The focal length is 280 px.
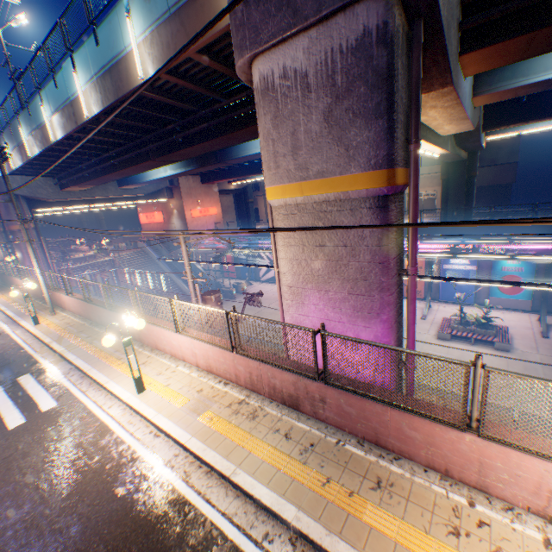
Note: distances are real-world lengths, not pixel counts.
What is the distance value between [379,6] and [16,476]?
37.7 ft

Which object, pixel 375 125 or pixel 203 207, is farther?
pixel 203 207

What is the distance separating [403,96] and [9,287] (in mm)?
31972

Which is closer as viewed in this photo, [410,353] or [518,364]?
[410,353]

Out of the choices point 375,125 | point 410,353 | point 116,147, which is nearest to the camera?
point 410,353

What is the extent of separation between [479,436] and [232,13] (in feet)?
31.1

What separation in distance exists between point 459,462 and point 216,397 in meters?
5.29

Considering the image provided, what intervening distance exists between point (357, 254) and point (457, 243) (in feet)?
48.8

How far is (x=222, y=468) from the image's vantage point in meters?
5.24

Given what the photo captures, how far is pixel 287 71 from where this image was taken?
5914 millimetres

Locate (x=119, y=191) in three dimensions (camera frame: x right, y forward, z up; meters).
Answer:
(-17.41, 30.69, 9.45)

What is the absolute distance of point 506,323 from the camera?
20.5 meters

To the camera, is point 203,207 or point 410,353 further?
point 203,207

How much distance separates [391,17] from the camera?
4.72 meters

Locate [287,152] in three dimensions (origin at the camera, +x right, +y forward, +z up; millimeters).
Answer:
(272, 6453, 2894)

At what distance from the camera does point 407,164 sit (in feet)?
19.7

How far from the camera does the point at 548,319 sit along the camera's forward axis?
20422mm

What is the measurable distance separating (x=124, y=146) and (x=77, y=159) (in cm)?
598

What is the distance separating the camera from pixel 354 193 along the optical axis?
583 centimetres

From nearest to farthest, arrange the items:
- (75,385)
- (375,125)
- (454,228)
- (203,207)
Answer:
(375,125), (75,385), (454,228), (203,207)

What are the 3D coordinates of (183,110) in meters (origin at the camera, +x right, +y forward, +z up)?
(-4.50, 13.38, 8.01)

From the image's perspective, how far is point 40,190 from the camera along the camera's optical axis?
83.0 ft

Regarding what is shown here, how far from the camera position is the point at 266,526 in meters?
4.41
